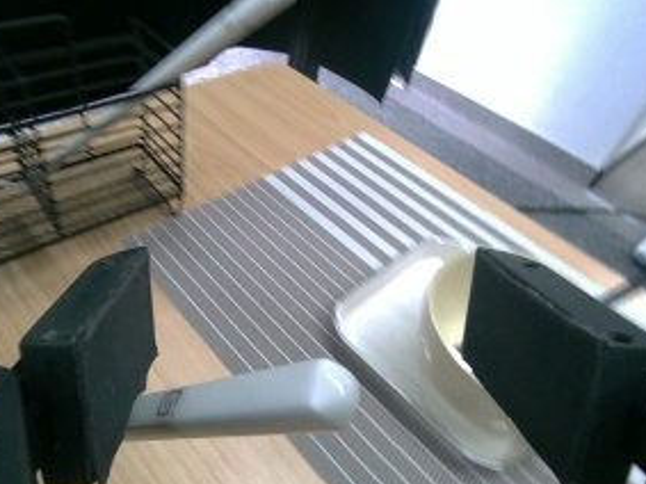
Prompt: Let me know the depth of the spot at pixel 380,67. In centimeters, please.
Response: 150.5

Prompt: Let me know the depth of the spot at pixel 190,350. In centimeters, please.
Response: 32.9

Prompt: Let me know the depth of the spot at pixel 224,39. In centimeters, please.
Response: 30.5

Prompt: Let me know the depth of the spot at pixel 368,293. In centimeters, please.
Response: 38.2

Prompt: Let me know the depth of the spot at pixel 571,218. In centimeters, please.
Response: 160.4

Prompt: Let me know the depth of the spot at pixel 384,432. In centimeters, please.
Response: 31.5

